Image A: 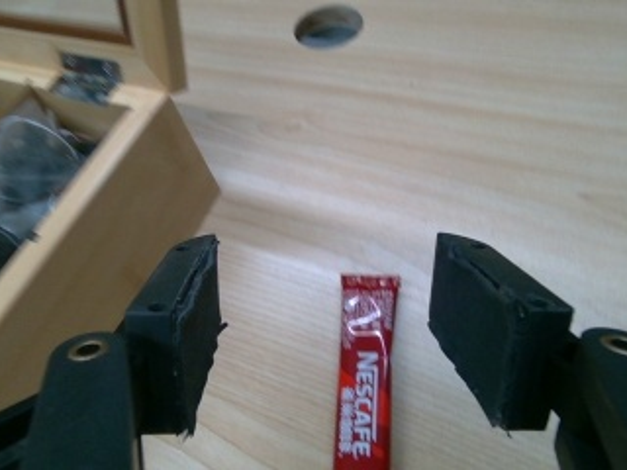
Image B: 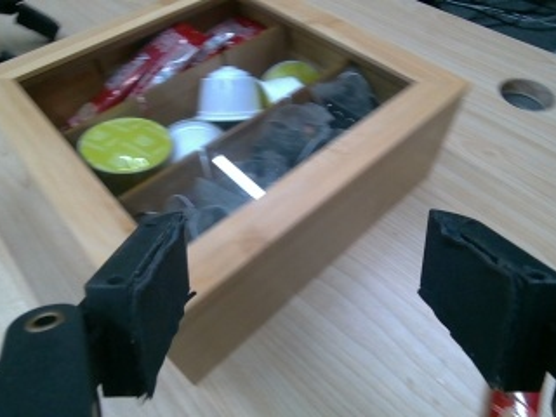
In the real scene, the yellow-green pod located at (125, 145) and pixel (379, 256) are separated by 178 mm, point to point.
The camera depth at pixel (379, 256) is 258 mm.
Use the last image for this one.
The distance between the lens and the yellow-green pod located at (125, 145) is 225 mm.
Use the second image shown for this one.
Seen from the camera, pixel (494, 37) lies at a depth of 418 mm.
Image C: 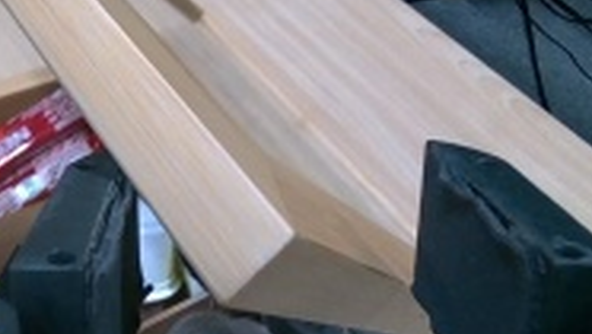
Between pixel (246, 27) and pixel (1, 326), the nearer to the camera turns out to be pixel (1, 326).
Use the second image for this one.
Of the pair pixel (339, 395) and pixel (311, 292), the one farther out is pixel (311, 292).
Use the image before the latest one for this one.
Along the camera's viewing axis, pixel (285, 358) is 219 mm out.
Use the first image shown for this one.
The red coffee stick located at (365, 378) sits 174 mm from the camera.
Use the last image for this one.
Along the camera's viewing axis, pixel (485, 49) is 1679 mm out.
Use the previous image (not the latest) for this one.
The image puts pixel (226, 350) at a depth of 214 mm.
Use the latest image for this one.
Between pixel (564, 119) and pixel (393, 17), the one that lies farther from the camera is pixel (564, 119).
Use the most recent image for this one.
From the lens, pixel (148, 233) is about 283 mm away.
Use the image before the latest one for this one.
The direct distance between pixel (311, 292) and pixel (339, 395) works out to 62 mm.
